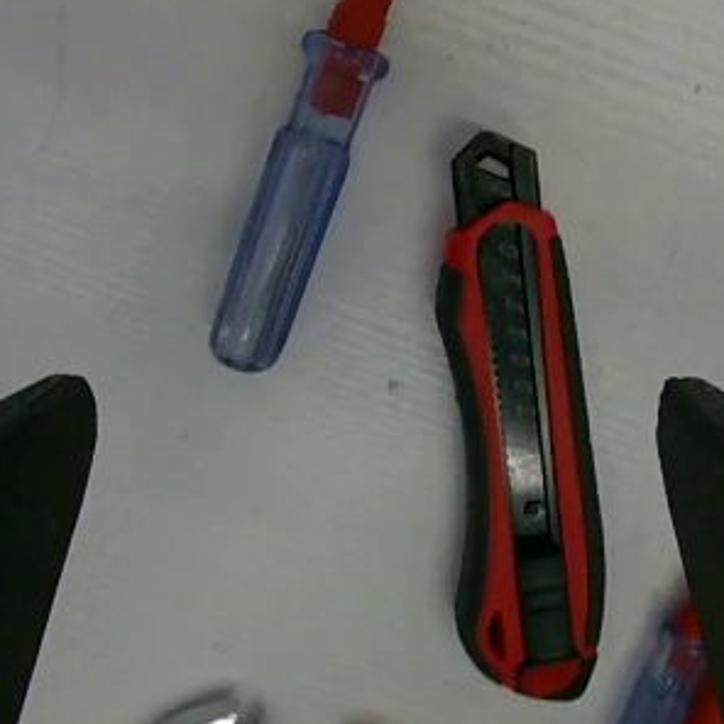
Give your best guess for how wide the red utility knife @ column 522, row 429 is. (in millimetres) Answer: That'd be about 31 millimetres.
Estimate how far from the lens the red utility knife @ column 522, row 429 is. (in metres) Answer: Somewhere near 0.237 metres.
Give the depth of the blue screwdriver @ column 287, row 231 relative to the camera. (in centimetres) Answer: Approximately 22.1 centimetres.
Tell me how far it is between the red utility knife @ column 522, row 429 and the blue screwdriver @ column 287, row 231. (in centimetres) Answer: Just about 7.5 centimetres.
